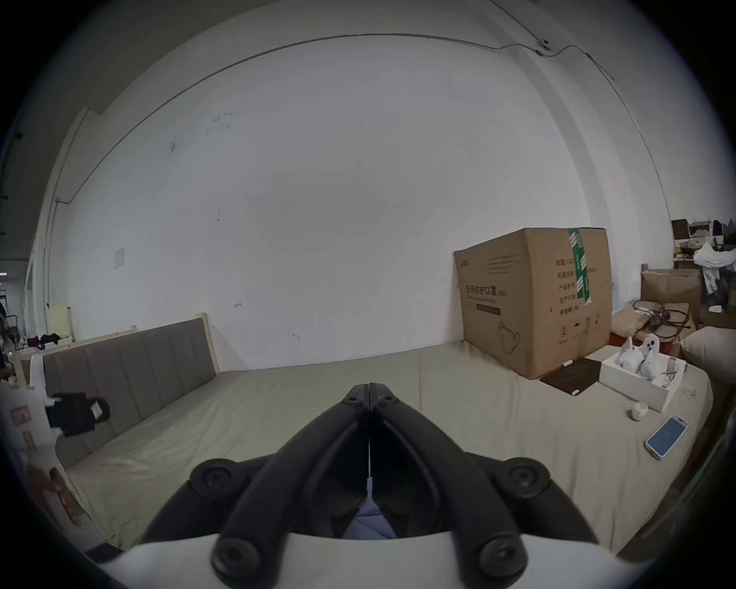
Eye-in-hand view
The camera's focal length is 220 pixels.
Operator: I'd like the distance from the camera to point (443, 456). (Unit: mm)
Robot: Its depth is about 54 mm.
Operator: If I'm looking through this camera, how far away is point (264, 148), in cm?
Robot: Maybe 111.5 cm.
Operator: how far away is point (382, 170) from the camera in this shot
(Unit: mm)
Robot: Roughly 1136 mm.
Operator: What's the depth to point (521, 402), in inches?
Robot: I'd estimate 18.8 in.
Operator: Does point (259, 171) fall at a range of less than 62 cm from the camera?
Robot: no
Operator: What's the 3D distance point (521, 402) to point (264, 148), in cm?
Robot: Estimated: 177.2 cm.
